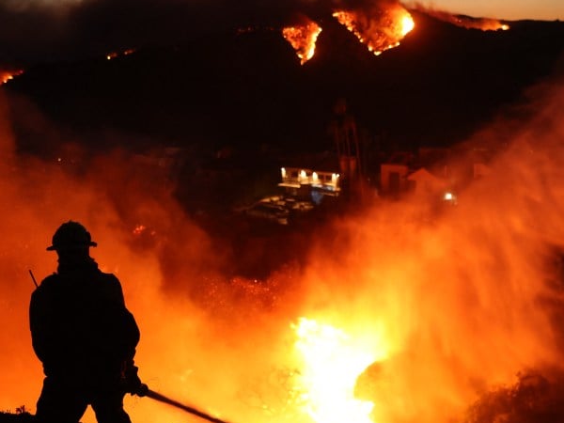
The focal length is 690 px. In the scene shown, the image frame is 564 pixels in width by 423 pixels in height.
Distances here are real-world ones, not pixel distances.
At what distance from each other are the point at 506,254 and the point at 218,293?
40.1 ft

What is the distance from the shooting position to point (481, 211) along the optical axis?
100 ft

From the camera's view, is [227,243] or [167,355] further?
[227,243]

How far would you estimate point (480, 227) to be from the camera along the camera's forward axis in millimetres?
29528

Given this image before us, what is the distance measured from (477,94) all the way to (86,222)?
164ft

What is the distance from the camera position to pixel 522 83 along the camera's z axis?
2591 inches

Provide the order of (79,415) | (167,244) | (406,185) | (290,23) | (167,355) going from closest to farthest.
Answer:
(79,415), (290,23), (167,355), (167,244), (406,185)

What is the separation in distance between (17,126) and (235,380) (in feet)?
86.5

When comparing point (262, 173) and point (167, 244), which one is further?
point (262, 173)

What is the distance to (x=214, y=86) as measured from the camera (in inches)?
3022

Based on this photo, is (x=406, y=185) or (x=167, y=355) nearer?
(x=167, y=355)

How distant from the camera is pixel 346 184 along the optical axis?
140ft

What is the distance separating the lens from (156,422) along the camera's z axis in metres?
18.6

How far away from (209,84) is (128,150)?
23843 mm

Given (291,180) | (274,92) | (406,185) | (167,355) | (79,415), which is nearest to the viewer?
(79,415)

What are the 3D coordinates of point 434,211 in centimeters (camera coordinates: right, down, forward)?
(720, 2, 3228)

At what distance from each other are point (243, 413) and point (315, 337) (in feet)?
17.8

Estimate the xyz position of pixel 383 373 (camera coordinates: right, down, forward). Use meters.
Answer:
(3.51, 5.58, 23.81)

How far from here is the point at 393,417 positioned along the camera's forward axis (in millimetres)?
22389

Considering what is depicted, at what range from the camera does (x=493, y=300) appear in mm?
26377

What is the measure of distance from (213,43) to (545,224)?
3982 cm

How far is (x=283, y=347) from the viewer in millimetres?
28382

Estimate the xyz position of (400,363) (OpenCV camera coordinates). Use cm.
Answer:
(416, 531, 2418)
